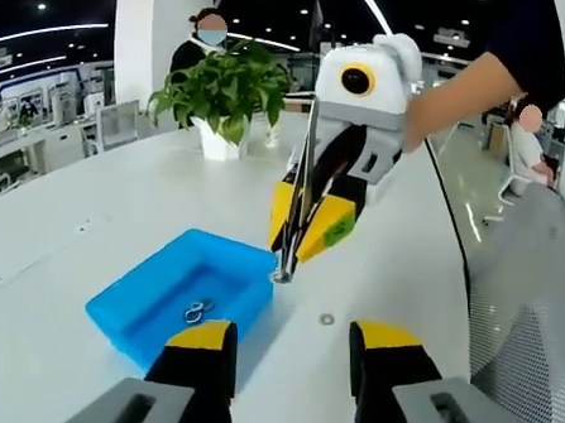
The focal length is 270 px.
Identify whichever of point [396, 148] and point [378, 342] lies farther from the camera. -> point [396, 148]
Identify whichever of point [456, 207] and point [166, 229] lies farther from the camera. -> point [456, 207]
Identify whichever of point [287, 41] and point [461, 193] lies farther from the camera. -> point [287, 41]
Distance between point [456, 207] and point [461, 193] please
Measure in centimetres. -> 46
Looking at this photo, what's the depth of point [331, 229], in centimetres? -> 16
